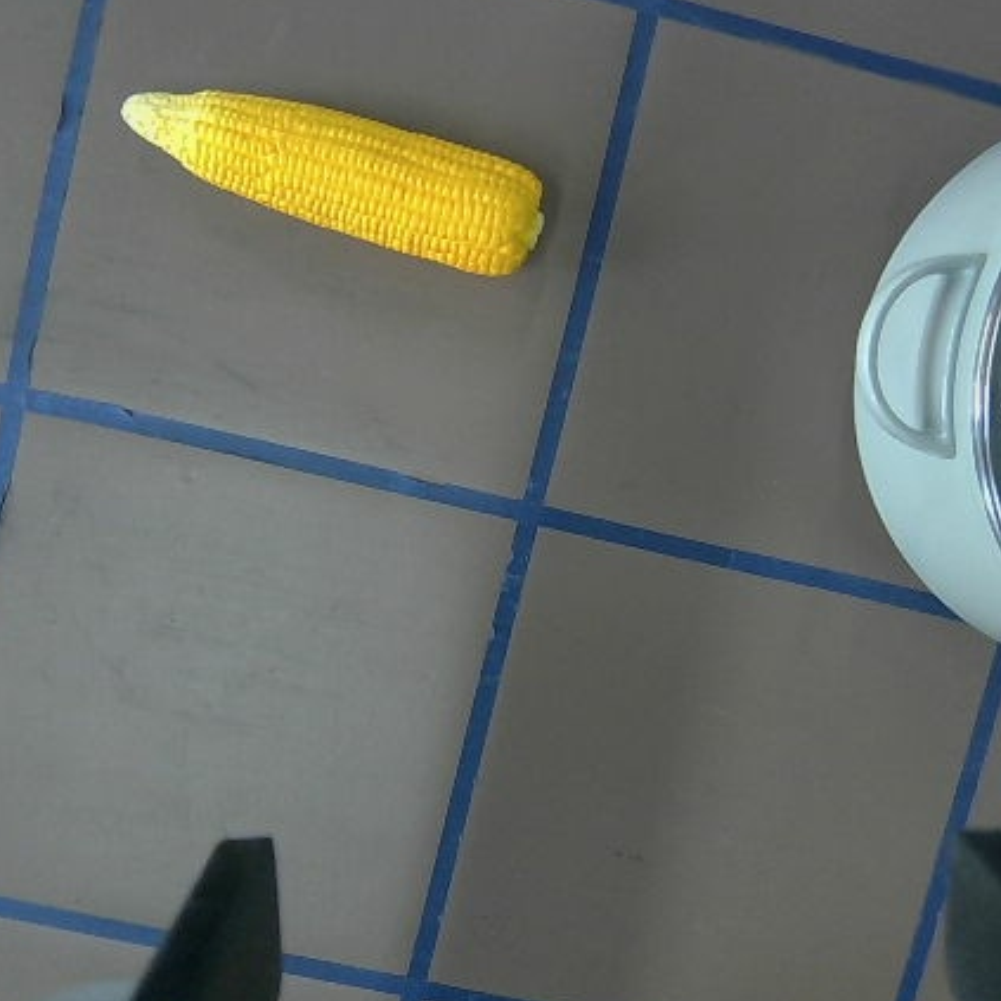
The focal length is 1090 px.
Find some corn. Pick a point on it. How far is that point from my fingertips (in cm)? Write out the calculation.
Where the fingertips would meet: pixel (602, 858), depth ≈ 16.0 cm
Corn: pixel (420, 195), depth ≈ 45.2 cm
Forward = object depth - fingertip depth = 45.2 - 16.0 = 29.2 cm
Right of the fingertips ≈ -5.4 cm
Down from the fingertips ≈ -16.8 cm
Total distance = √(forward² + right² + down²) = √(29.2² + (-5.4)² + (-16.8)²) = 34.1 cm
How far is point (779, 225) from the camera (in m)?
0.506
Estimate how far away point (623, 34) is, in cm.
49.6
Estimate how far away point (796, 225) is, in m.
0.506
